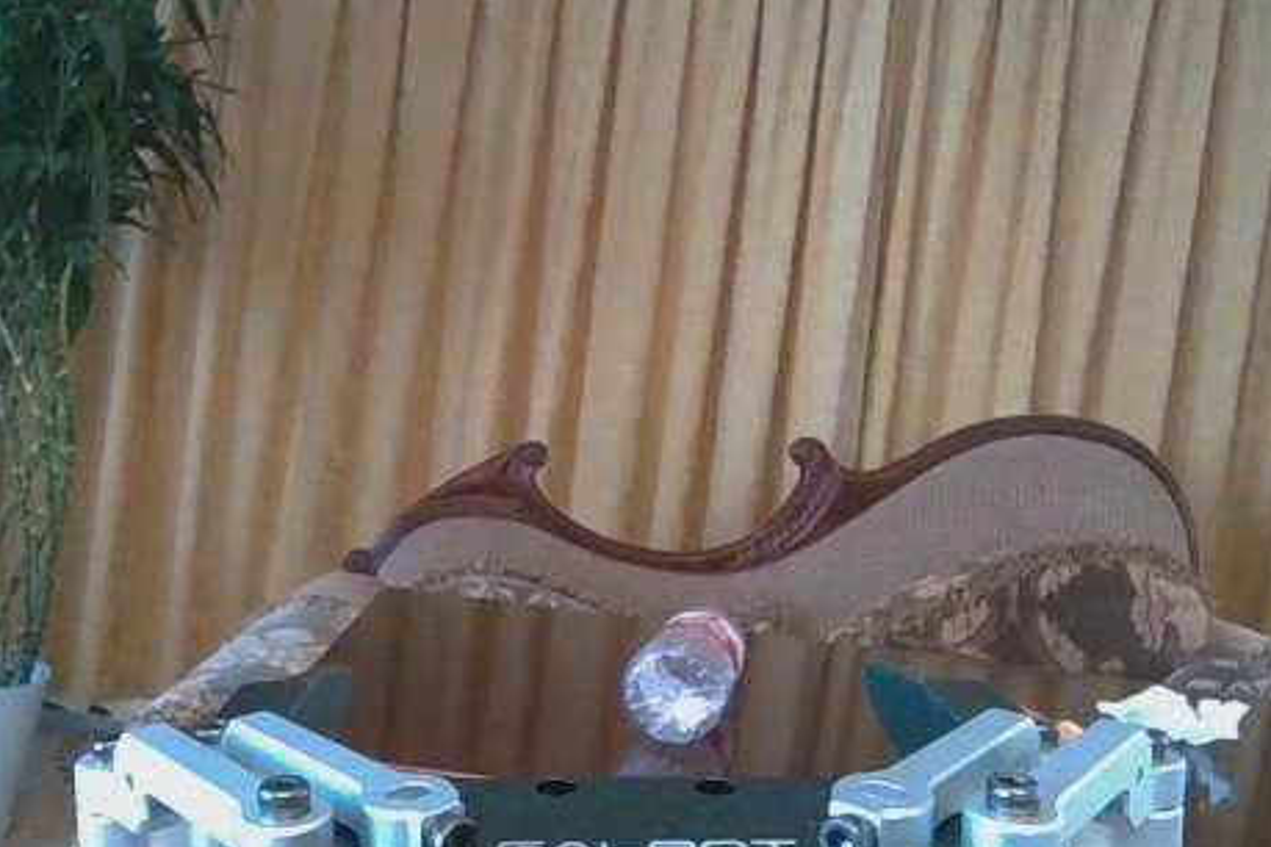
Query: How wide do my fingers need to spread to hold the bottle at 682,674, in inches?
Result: 2.4 in.
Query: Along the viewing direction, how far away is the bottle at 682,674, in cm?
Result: 66.3 cm.
